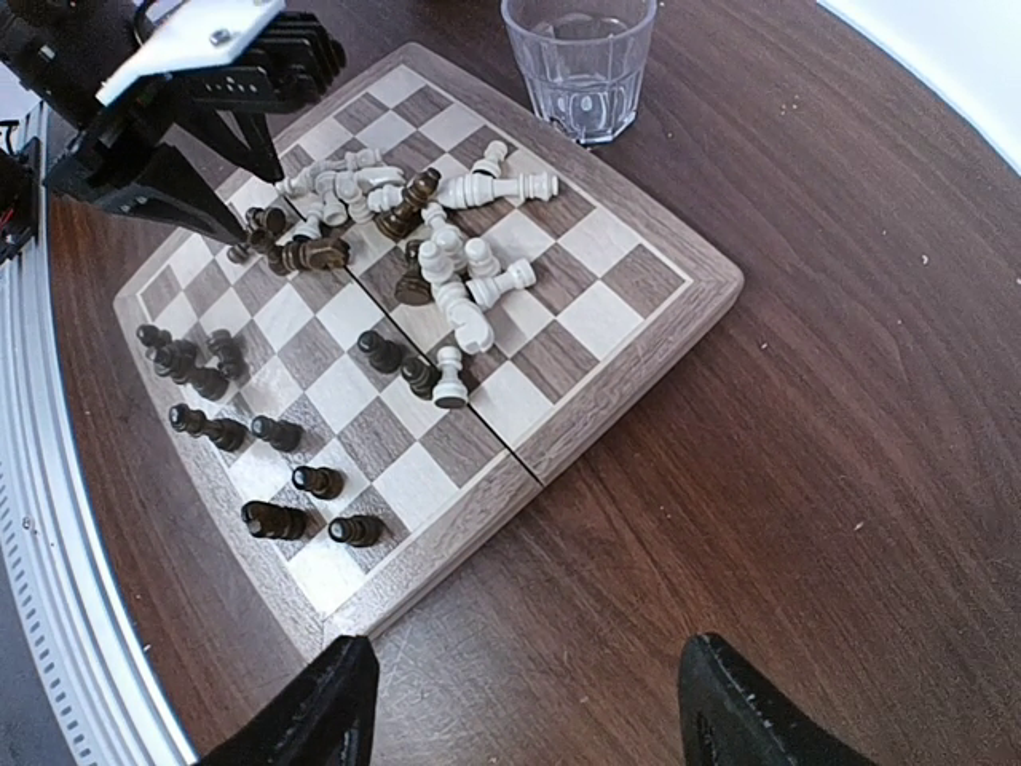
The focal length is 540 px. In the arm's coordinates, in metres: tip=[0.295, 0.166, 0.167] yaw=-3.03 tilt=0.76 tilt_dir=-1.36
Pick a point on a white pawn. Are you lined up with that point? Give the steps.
White pawn: pixel (452, 391)
Where the gripper would land if lowered vertically: (561, 605)
Error right in the image ≈ -0.043 m
Error up in the image ≈ 0.094 m
Image right, in the arm's axes = (cos(yaw), sin(yaw)) = (cos(-3.03), sin(-3.03)) = (-0.994, -0.111)
Image up, in the arm's axes = (-sin(yaw), cos(yaw)) = (0.111, -0.994)
Move = error right × image right + error up × image up = -0.043 × (-0.994, -0.111) + 0.094 × (0.111, -0.994) = (0.053, -0.089) m
Goal = tip + move = (0.295, 0.166) + (0.053, -0.089) = (0.348, 0.077) m
Distance to move = √(0.053² + (-0.089)²) = 0.104 m
Lined up (within 0.02 m)? 0.104 ≥ 0.02, so no
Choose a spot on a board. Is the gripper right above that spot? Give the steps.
Board: pixel (632, 286)
Where the gripper would land if lowered vertically: (561, 605)
Error right in the image ≈ 0.041 m
Error up in the image ≈ 0.147 m
Image right, in the arm's axes = (cos(yaw), sin(yaw)) = (cos(-3.03), sin(-3.03)) = (-0.994, -0.111)
Image up, in the arm's axes = (-sin(yaw), cos(yaw)) = (0.111, -0.994)
Move = error right × image right + error up × image up = 0.041 × (-0.994, -0.111) + 0.147 × (0.111, -0.994) = (-0.024, -0.151) m
Goal = tip + move = (0.295, 0.166) + (-0.024, -0.151) = (0.271, 0.015) m
Distance to move = √((-0.024)² + (-0.151)²) = 0.153 m
Lined up (within 0.02 m)? 0.153 ≥ 0.02, so no
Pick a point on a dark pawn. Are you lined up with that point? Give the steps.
Dark pawn: pixel (281, 434)
Where the gripper would land if lowered vertically: (561, 605)
Error right in the image ≈ -0.129 m
Error up in the image ≈ 0.078 m
Image right, in the arm's axes = (cos(yaw), sin(yaw)) = (cos(-3.03), sin(-3.03)) = (-0.994, -0.111)
Image up, in the arm's axes = (-sin(yaw), cos(yaw)) = (0.111, -0.994)
Move = error right × image right + error up × image up = -0.129 × (-0.994, -0.111) + 0.078 × (0.111, -0.994) = (0.137, -0.063) m
Goal = tip + move = (0.295, 0.166) + (0.137, -0.063) = (0.432, 0.103) m
Distance to move = √(0.137² + (-0.063)²) = 0.151 m
Lined up (within 0.02 m)? 0.151 ≥ 0.02, so no
